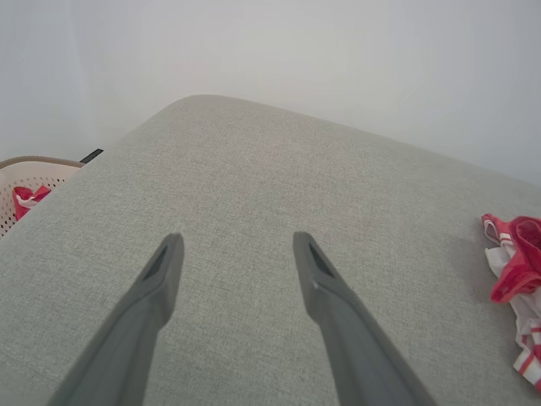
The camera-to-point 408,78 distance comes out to 53cm.
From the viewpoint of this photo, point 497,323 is 25cm away.
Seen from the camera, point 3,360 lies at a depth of 16cm.
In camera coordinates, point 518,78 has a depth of 49cm.
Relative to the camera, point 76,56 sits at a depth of 64cm.
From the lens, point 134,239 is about 24cm away.
